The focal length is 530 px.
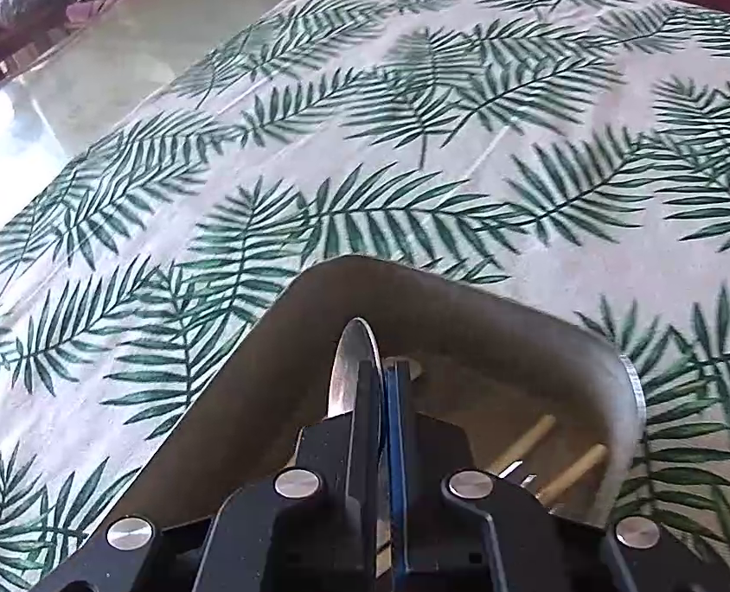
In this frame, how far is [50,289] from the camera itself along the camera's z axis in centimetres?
29.3

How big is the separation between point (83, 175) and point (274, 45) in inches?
8.04

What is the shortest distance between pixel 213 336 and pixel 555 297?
15.7 cm

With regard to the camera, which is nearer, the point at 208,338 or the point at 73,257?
the point at 208,338

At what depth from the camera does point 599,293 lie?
217 millimetres

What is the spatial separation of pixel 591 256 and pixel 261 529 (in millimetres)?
205

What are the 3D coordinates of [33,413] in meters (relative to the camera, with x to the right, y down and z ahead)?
(-0.173, 0.065, 0.236)

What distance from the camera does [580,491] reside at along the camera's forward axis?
16.4cm

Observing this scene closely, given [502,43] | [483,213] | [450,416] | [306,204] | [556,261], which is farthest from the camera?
[502,43]

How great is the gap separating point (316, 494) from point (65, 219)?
13.33 inches

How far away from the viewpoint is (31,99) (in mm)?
517

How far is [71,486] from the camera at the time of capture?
20.7 cm

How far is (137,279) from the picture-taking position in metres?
0.280

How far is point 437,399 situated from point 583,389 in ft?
0.189

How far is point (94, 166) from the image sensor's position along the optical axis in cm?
36.7

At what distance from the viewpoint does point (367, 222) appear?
272 millimetres

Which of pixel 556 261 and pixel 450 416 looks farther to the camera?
pixel 556 261

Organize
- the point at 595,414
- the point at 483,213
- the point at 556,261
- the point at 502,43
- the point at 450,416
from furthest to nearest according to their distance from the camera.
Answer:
1. the point at 502,43
2. the point at 483,213
3. the point at 556,261
4. the point at 450,416
5. the point at 595,414

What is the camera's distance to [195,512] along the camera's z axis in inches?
6.63

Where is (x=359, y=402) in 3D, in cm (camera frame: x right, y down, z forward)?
(-0.1, 2.2, 10.9)

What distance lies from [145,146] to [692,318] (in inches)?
14.69

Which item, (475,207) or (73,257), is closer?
(475,207)

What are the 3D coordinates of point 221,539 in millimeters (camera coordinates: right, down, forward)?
(-20, 35, 68)
